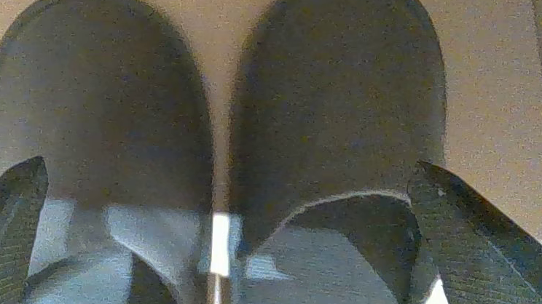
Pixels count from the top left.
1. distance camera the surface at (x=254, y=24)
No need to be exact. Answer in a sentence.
The surface at (x=254, y=24) is at a depth of 266 mm.
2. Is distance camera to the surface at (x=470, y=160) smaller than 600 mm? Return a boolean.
true
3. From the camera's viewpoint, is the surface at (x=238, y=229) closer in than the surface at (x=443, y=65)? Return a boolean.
true
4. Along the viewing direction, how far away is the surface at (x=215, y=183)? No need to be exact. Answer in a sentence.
The surface at (x=215, y=183) sits 243 mm from the camera.
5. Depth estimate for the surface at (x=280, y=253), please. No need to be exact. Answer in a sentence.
The camera is separated from the surface at (x=280, y=253) by 213 mm.
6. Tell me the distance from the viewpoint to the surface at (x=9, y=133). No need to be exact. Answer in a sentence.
Seen from the camera, the surface at (x=9, y=133) lies at a depth of 200 mm.
